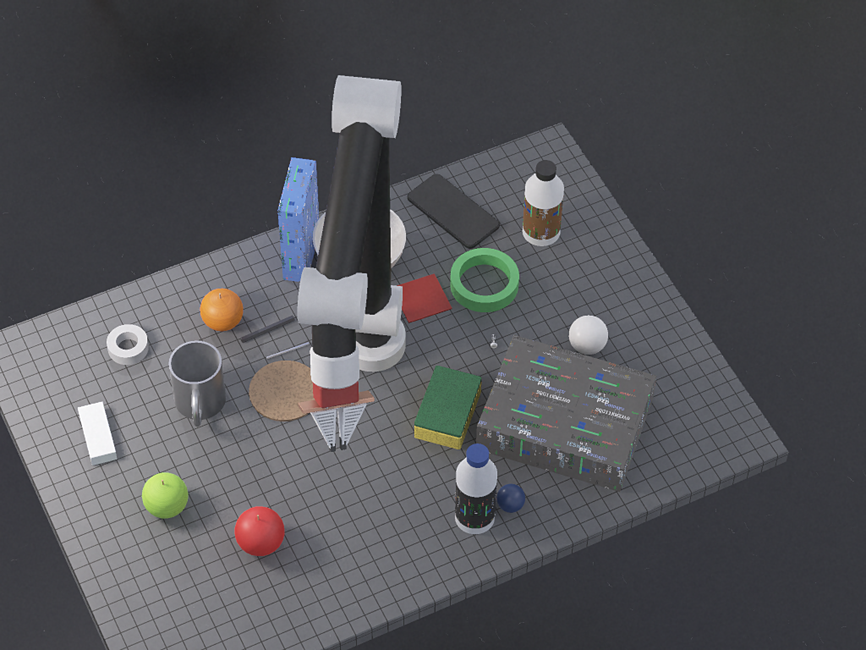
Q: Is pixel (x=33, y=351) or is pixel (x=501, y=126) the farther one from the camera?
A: pixel (x=501, y=126)
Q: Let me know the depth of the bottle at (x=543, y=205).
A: 3.25 metres
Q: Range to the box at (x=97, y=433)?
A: 3.10 metres
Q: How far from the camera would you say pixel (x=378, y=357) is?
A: 3.17 metres
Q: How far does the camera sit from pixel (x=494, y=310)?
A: 3.25 metres
